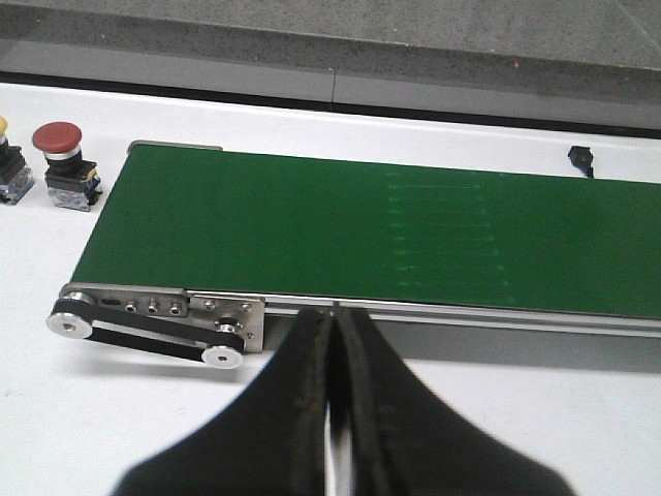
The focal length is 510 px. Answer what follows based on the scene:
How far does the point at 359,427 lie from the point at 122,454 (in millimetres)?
314

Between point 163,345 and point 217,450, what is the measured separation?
0.307 metres

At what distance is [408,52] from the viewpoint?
1.837ft

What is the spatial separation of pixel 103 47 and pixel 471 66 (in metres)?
0.412

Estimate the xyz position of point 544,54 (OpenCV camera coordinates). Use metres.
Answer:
(0.236, -0.189, 0.564)

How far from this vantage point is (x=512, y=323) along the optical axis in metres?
0.359

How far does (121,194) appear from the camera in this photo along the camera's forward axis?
0.393m

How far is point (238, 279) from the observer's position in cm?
34.6

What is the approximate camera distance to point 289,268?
357 millimetres

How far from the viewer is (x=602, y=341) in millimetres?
425

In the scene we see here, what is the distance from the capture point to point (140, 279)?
13.30 inches

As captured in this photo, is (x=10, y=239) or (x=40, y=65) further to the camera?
(x=40, y=65)

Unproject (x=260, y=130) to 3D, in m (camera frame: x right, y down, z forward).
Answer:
(-0.081, -0.108, 0.581)

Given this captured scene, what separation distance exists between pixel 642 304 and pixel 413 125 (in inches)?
13.08

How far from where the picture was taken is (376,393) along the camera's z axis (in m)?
0.081

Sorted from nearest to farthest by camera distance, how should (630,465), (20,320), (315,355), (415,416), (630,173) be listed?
(415,416) < (315,355) < (630,465) < (20,320) < (630,173)

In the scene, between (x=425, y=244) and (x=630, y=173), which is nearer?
(x=425, y=244)

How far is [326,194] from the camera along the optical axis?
16.27 inches

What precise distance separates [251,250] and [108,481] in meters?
0.169

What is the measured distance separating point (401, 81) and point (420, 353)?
1.082 ft

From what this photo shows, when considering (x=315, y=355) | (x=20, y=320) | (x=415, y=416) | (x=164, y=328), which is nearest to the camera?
(x=415, y=416)

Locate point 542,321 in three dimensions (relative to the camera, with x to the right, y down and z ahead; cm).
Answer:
(14.8, 6.8, 35.8)

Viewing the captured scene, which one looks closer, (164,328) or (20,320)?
(164,328)
